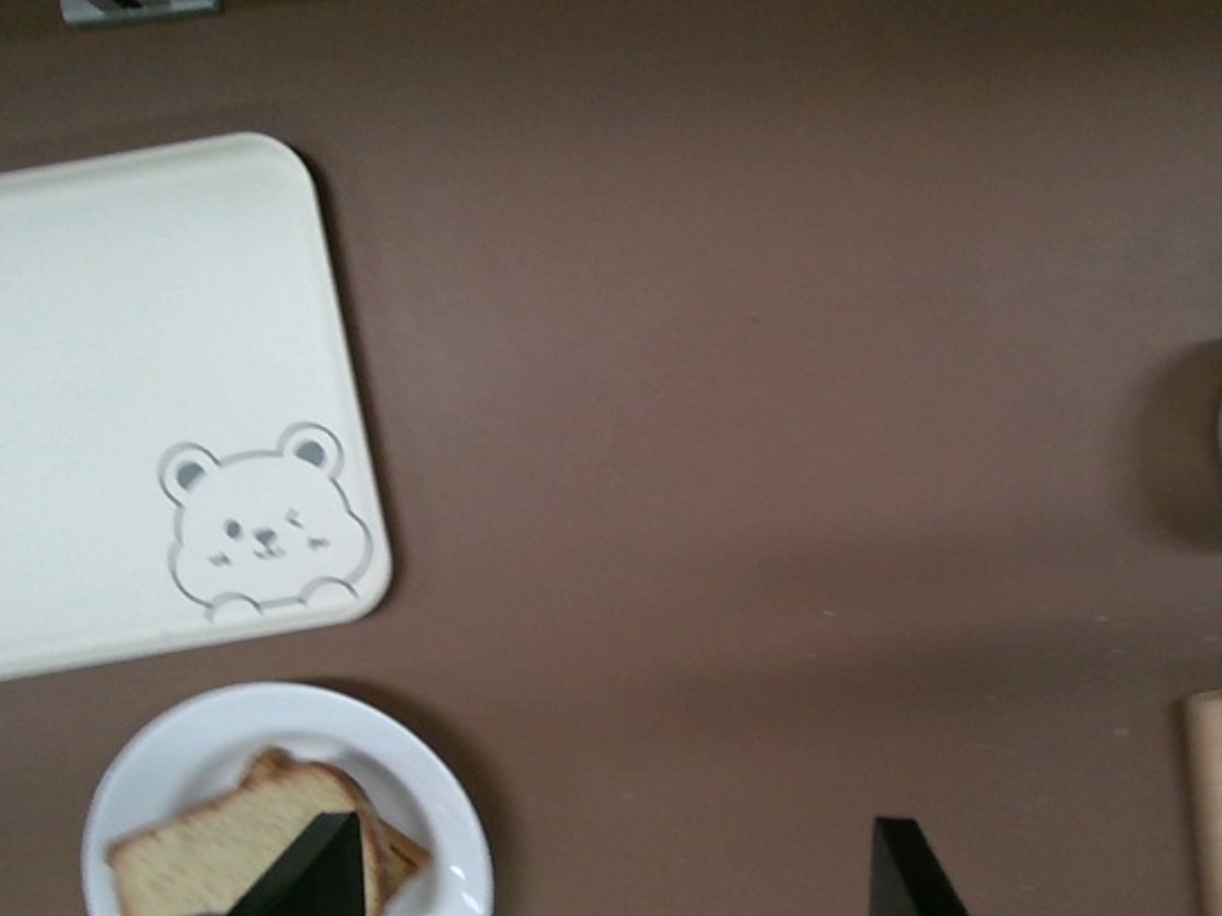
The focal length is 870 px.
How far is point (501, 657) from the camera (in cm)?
49.6
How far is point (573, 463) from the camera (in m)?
0.48
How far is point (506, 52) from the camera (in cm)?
46.2
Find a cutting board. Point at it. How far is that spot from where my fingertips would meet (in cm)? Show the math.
Where the fingertips would meet: at (625, 838), depth ≈ 16.4 cm
Cutting board: at (168, 492), depth ≈ 48.4 cm
Forward = object depth − fingertip depth = 48.4 − 16.4 = 32.0 cm
Right of the fingertips ≈ -27.9 cm
Down from the fingertips ≈ -7.8 cm
Straight-line distance = √(forward² + right² + down²) = √(32.0² + (-27.9)² + (-7.8)²) = 43.2 cm
